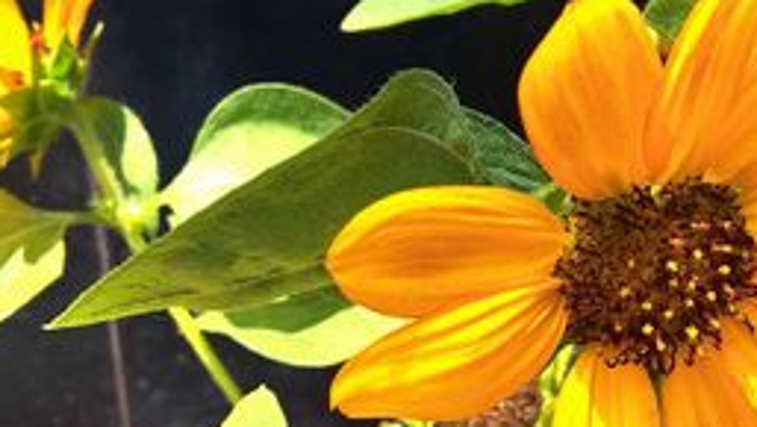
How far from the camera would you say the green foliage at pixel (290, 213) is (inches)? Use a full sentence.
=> The depth of the green foliage at pixel (290, 213) is 11.6 inches.
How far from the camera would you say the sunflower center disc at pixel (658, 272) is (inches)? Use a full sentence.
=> The depth of the sunflower center disc at pixel (658, 272) is 12.8 inches.
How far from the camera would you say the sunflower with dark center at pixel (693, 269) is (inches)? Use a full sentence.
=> The depth of the sunflower with dark center at pixel (693, 269) is 12.5 inches.
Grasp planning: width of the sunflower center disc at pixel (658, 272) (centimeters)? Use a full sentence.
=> Width-wise, the sunflower center disc at pixel (658, 272) comes in at 3.0 centimeters.
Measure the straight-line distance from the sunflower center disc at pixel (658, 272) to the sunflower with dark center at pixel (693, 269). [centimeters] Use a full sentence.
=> From the sunflower center disc at pixel (658, 272) to the sunflower with dark center at pixel (693, 269) it is 0.8 centimeters.
